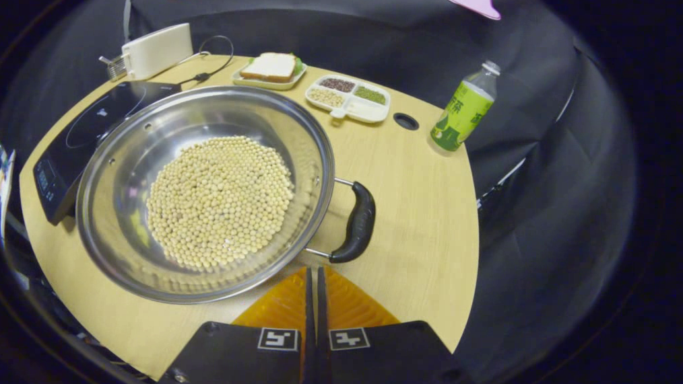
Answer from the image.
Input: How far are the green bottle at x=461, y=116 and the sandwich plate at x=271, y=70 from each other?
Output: 37.9 cm
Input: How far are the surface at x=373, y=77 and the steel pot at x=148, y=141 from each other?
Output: 62.9 cm
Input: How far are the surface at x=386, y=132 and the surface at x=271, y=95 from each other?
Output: 22.0 cm
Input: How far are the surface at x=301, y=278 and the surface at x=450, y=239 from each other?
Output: 22.0 cm
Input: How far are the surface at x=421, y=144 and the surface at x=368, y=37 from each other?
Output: 42.3 cm
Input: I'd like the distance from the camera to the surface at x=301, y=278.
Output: 12.7 cm
